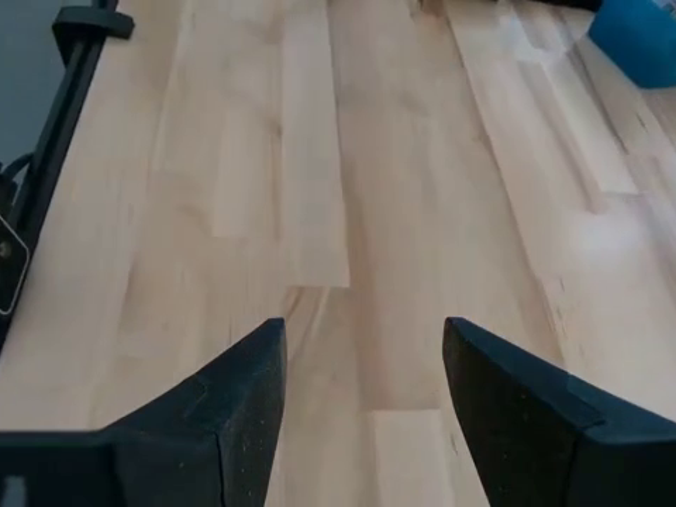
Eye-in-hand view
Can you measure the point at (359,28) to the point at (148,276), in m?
about 0.333 m

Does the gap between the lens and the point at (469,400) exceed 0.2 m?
no

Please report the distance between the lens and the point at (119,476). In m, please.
about 0.035 m

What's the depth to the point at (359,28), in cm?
about 46.0 cm

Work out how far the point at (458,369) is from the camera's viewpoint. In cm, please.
about 9.7 cm

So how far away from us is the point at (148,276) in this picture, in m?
about 0.274 m

